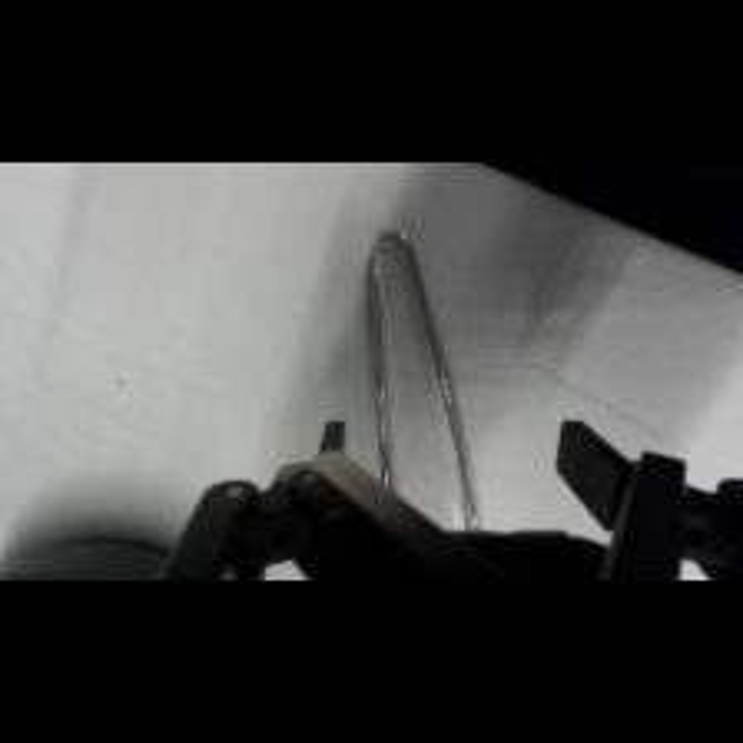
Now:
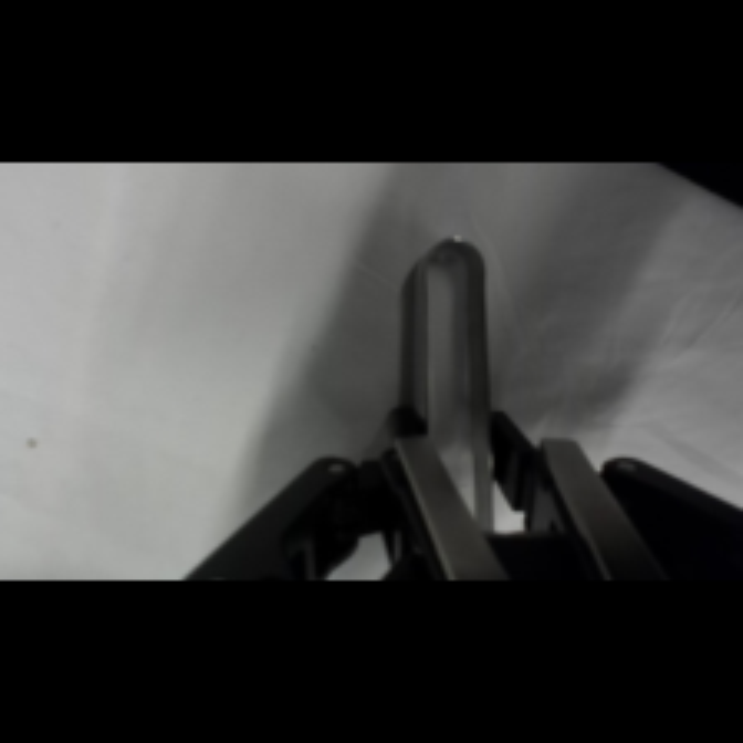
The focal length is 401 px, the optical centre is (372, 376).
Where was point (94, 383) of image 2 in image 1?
[158, 342]
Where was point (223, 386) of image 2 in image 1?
[241, 342]
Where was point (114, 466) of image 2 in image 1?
[172, 397]
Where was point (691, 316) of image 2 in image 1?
[560, 287]
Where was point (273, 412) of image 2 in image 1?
[274, 360]
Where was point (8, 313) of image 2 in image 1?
[104, 298]
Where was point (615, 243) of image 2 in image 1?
[501, 237]
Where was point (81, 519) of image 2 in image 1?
[152, 433]
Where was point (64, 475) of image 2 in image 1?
[141, 404]
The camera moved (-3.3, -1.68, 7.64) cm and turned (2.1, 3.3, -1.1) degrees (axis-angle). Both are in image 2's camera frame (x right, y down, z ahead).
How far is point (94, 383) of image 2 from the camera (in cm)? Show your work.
Match in image 1: (158, 342)
Lens distortion: small
Corrected for the turn = (158, 342) rotated by (-2.1, -3.3, 1.1) degrees = (129, 351)
Disparity in x = 129 - 94 = 35 px
Pixels from centre = 129 - 372 = -243 px
Depth = (focal length * move right - pixels from centre * move ahead) / disparity = (401 * (-3.3) - (-243) * 7.64) / 35 = (-1323.3 - (-1856.52)) / 35 = 533.22 / 35 = 15.2 cm
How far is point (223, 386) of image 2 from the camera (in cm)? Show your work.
Match in image 1: (241, 342)
Lens distortion: small
Corrected for the turn = (241, 342) rotated by (-2.1, -3.3, 1.1) degrees = (216, 353)
Disparity in y = 353 - 386 = -33 px
Pixels from centre = 353 - 376 = -23 px
Depth = (focal length * move down - pixels from centre * move ahead) / disparity = (401 * (-1.68) - (-23) * 7.64) / (-33) = (-673.68 - (-175.72)) / (-33) = -497.96 / (-33) = 15.1 cm
